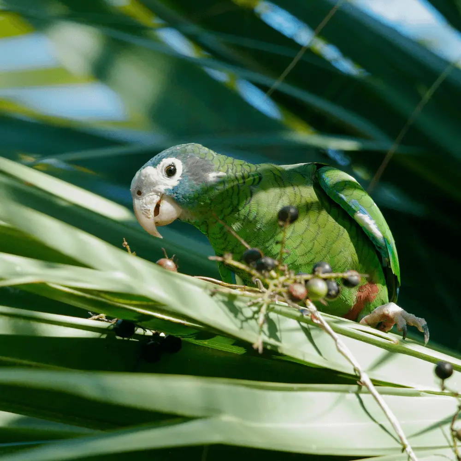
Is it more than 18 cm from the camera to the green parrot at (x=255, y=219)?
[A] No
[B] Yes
[B]
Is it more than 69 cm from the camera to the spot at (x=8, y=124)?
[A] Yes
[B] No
[B]
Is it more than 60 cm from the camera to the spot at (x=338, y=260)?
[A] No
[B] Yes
[A]
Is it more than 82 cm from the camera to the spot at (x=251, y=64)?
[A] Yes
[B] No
[B]
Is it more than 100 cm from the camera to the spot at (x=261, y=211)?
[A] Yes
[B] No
[B]
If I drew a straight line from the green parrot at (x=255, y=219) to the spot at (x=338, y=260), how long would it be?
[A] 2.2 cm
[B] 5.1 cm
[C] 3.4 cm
[B]
